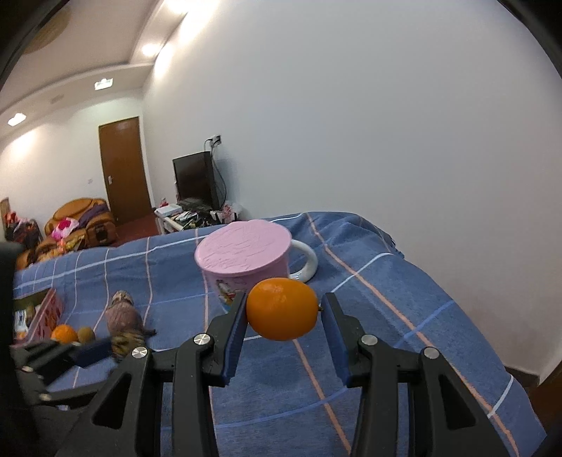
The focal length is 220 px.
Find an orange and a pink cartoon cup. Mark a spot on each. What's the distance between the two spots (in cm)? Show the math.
Orange: pixel (281, 307), depth ≈ 10.1 cm
Pink cartoon cup: pixel (246, 252), depth ≈ 20.7 cm
Offset across the image ≈ 4.0 cm
Depth offset = 20.7 − 10.1 = 10.6 cm
Straight-line distance = √(offset across the image² + depth offset²) = √(4.0² + 10.6²) = 11.3 cm
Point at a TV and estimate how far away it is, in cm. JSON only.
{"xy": [194, 172], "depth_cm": 156.0}
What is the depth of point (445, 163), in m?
0.544
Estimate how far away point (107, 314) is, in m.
0.173
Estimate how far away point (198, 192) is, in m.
1.614
